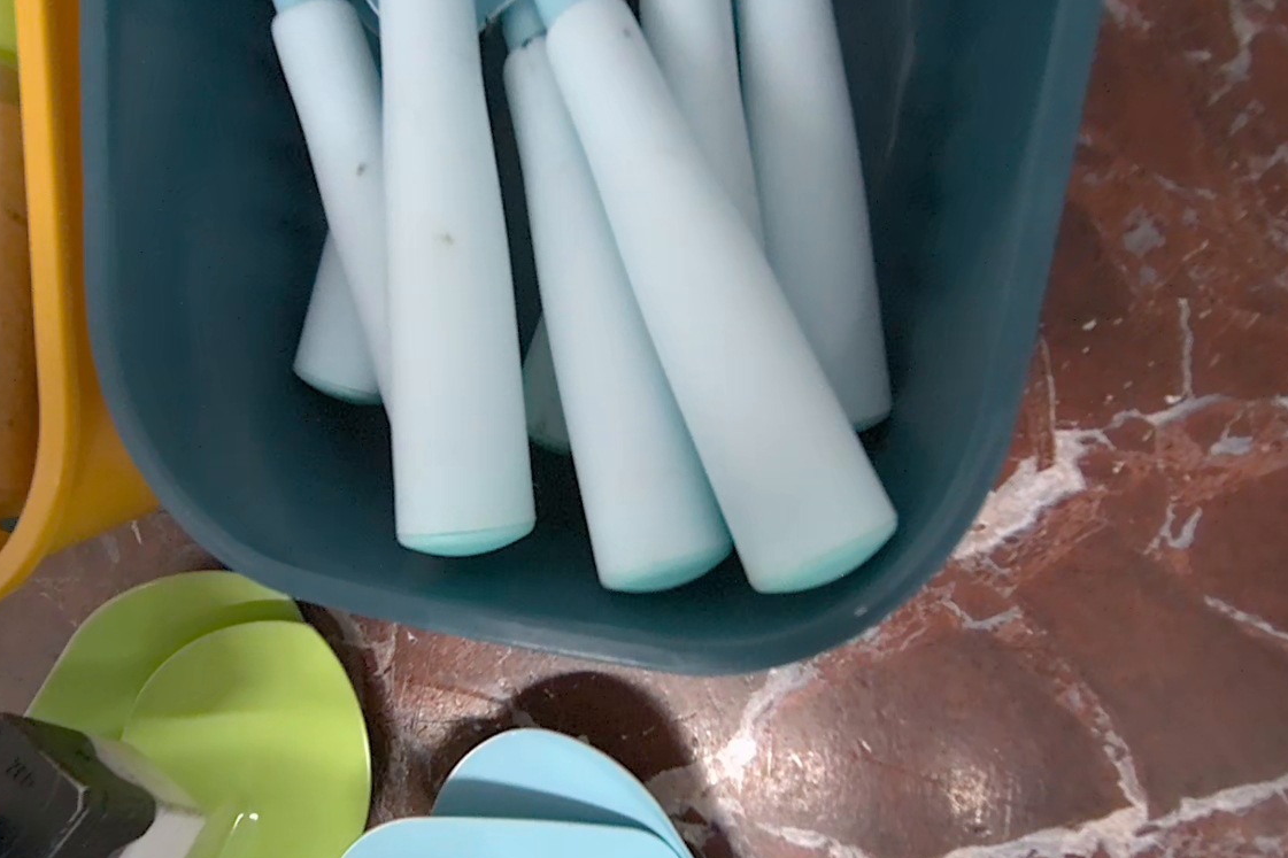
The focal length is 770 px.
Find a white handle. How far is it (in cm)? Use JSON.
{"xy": [785, 12], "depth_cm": 14.7}
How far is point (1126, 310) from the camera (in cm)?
17.3
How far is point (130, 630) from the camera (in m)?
0.23
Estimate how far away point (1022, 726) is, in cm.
18.9
